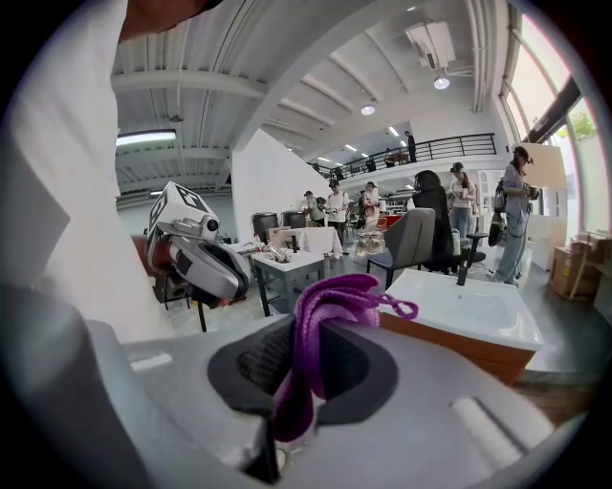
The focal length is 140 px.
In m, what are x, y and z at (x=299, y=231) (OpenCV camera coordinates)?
(-0.087, -0.145, 1.839)

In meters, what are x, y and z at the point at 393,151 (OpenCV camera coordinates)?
(3.774, -3.986, 5.103)

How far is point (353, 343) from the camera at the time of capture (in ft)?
0.207

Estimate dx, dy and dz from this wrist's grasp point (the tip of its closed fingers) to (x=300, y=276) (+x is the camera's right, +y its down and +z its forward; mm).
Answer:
(-39, 211, 1008)

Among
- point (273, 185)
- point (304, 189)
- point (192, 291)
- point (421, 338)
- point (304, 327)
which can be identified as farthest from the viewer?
point (304, 189)

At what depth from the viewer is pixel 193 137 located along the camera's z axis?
195.9 cm

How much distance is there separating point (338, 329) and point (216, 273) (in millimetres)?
122

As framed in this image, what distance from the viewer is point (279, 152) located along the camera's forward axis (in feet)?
12.030

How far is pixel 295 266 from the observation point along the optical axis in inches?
42.85

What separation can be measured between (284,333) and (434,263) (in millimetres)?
1433

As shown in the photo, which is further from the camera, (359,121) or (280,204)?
(359,121)

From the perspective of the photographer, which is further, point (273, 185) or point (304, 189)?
point (304, 189)

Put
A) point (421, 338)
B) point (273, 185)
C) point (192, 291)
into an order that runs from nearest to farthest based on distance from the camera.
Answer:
point (192, 291) < point (421, 338) < point (273, 185)

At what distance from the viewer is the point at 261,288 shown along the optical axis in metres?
1.564

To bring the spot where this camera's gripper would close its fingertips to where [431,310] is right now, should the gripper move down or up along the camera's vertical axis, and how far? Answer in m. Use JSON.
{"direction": "down", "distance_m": 0.194}

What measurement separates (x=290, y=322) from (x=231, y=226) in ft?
18.307

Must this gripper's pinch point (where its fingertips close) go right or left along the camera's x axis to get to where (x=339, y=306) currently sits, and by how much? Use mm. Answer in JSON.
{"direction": "right", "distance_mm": 31}

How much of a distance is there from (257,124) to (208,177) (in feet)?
10.597

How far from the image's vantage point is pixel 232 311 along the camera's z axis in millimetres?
1758

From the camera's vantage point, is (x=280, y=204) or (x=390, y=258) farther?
(x=280, y=204)

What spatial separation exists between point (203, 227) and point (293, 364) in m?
0.204

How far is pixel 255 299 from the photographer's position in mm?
2079

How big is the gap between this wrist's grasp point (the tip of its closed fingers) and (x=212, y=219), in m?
0.190

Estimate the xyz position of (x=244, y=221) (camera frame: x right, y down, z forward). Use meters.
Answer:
(-1.332, -0.467, 2.933)

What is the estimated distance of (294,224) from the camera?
12.082 feet

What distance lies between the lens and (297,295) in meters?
1.293

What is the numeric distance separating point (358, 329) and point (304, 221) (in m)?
3.801
